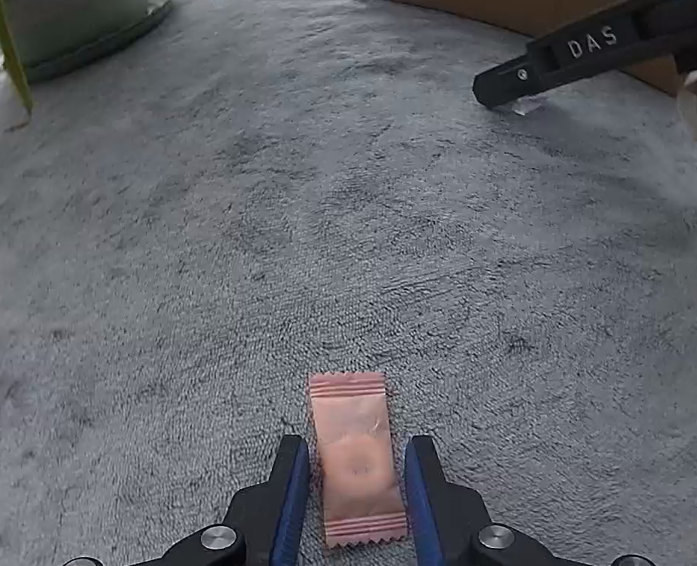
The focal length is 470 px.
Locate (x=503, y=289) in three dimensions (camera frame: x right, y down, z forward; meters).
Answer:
(0.053, 0.002, 0.154)

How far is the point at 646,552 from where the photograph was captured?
10.0cm

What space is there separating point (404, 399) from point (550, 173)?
0.13 metres

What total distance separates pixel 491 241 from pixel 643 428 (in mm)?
86

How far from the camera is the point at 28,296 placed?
155 mm

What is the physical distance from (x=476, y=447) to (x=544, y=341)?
0.144 ft

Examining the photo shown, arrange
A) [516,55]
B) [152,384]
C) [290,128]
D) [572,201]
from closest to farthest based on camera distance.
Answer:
[152,384] → [572,201] → [290,128] → [516,55]

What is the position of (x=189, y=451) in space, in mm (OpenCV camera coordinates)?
(-47, 48, 123)

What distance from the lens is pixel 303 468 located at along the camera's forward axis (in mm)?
104

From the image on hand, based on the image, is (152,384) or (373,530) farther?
(152,384)

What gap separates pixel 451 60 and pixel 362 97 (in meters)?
0.07

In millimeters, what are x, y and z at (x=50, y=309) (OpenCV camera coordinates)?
(-114, 7, 152)

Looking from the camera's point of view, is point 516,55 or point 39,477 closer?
point 39,477

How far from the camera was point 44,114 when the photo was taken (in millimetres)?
235

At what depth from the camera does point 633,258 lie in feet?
0.54

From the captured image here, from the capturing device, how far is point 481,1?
0.891 feet

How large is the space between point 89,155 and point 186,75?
0.08 meters

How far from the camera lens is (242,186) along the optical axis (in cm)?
18.3

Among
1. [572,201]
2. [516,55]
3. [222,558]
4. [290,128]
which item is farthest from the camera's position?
[516,55]

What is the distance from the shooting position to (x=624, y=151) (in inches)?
8.04

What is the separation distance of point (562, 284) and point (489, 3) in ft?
0.75

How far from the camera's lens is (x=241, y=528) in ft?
0.24

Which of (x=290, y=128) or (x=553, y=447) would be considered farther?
(x=290, y=128)
